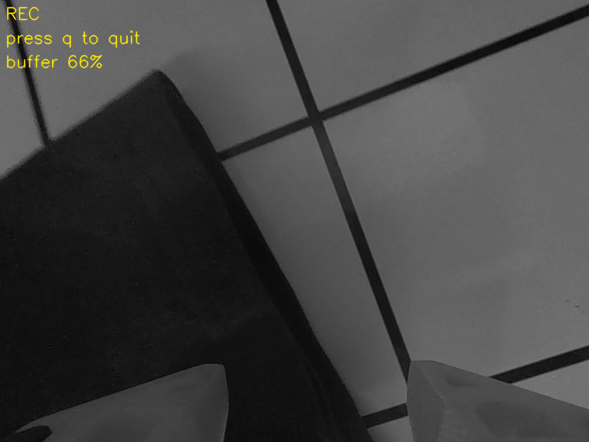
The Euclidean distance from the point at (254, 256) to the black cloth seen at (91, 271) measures six centimetres.
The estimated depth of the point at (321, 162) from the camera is fourteen centimetres.
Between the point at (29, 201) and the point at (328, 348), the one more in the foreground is the point at (328, 348).
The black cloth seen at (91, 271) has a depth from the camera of fifteen centimetres.
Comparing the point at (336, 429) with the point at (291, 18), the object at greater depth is the point at (291, 18).
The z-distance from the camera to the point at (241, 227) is fourteen centimetres.
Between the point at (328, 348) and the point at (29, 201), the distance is twelve centimetres.
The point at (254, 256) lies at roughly fourteen centimetres from the camera.
